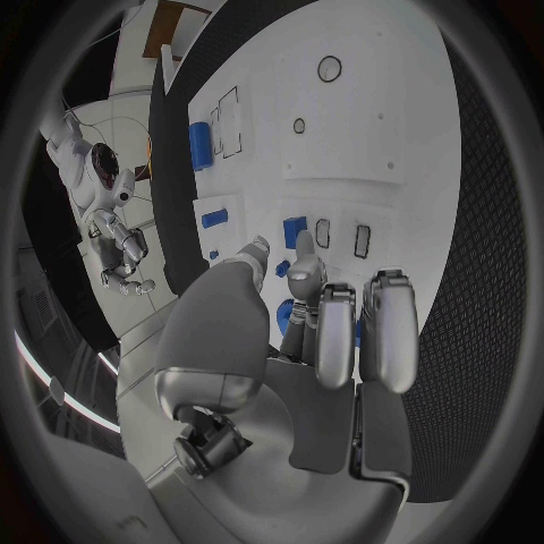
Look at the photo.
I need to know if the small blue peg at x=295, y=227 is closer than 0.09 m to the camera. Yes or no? No
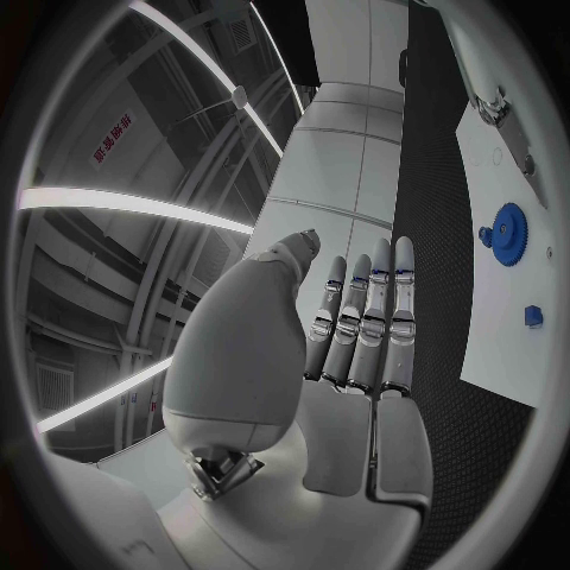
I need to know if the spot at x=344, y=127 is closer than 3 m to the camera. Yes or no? Yes
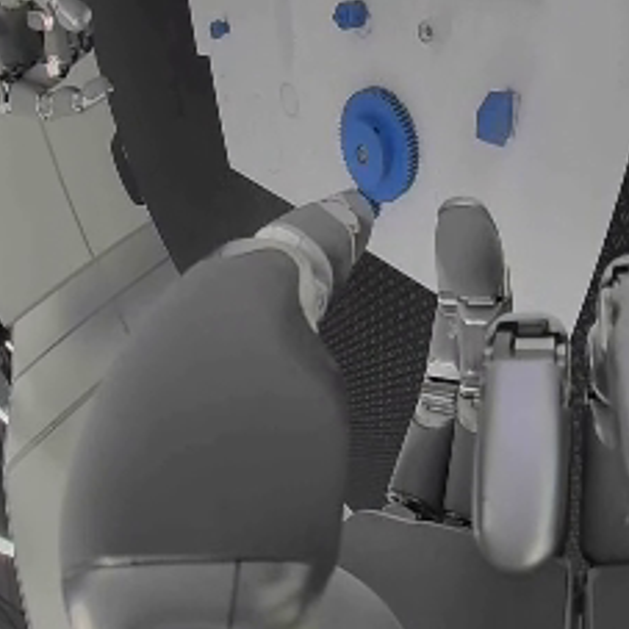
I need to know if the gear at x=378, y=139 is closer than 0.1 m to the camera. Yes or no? No
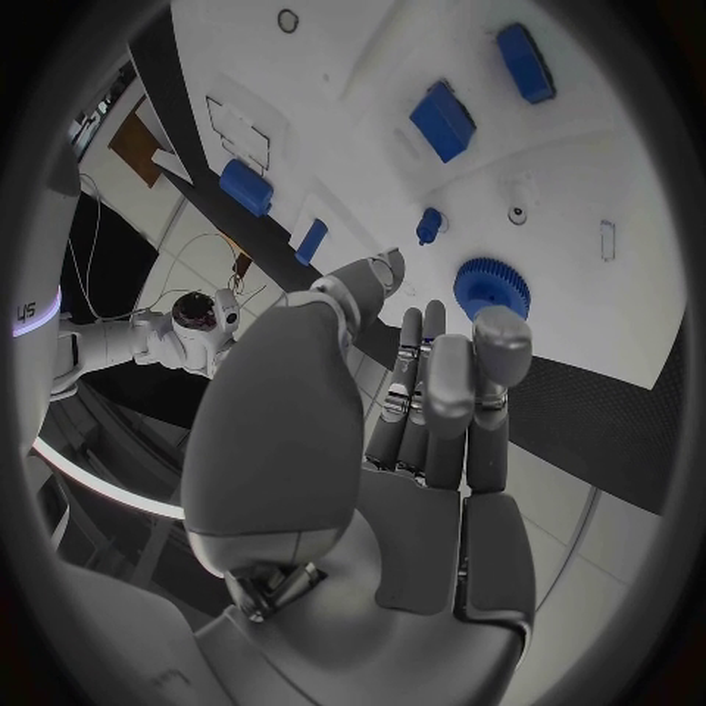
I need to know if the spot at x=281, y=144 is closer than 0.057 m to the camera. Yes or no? No
